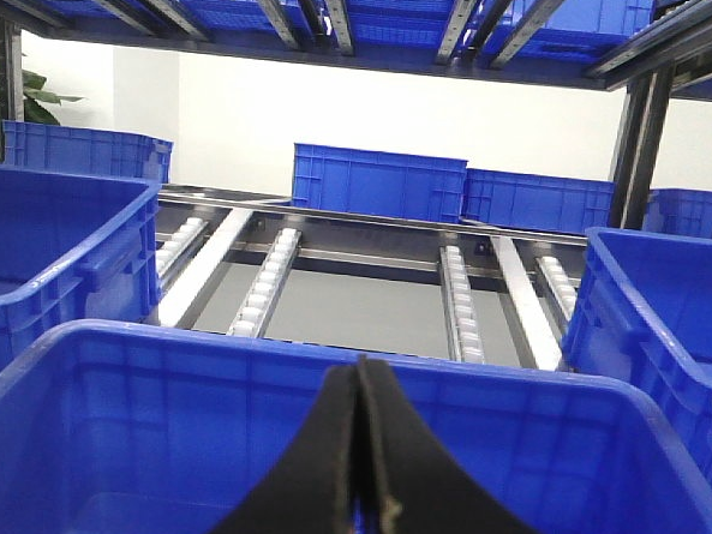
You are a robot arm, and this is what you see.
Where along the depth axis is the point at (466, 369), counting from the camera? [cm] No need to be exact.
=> 41 centimeters
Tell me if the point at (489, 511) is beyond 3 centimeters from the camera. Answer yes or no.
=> yes
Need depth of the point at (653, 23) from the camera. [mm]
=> 1229 millimeters
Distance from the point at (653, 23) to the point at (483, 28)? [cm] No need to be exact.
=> 37 centimeters
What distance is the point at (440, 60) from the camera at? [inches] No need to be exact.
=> 65 inches
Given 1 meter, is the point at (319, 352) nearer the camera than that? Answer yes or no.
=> yes
